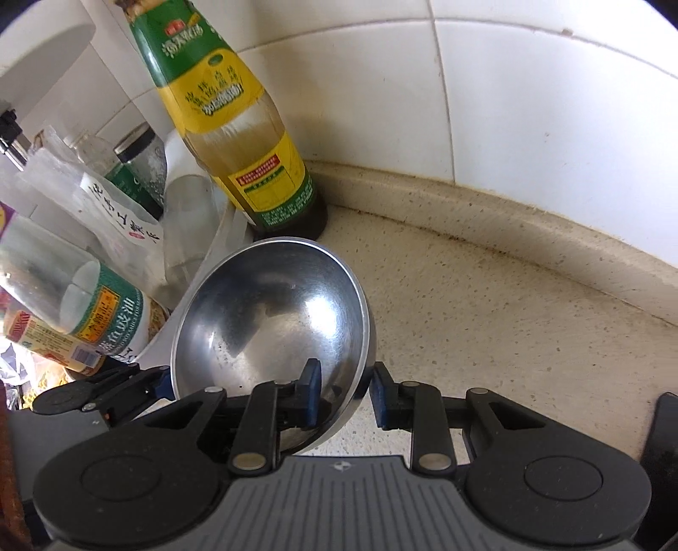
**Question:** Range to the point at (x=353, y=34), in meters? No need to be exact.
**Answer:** 0.14

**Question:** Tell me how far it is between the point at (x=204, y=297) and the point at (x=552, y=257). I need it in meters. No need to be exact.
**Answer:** 0.23

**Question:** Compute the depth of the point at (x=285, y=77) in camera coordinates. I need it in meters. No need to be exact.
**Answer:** 0.20

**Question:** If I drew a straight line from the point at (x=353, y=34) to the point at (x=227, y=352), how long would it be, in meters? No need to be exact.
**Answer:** 0.21

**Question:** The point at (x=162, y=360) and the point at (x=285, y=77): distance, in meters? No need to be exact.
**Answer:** 0.25

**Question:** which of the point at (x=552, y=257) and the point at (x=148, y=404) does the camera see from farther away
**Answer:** point at (x=552, y=257)

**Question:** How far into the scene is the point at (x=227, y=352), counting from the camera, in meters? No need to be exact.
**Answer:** 0.17

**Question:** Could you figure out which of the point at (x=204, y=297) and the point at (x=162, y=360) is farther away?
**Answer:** point at (x=162, y=360)

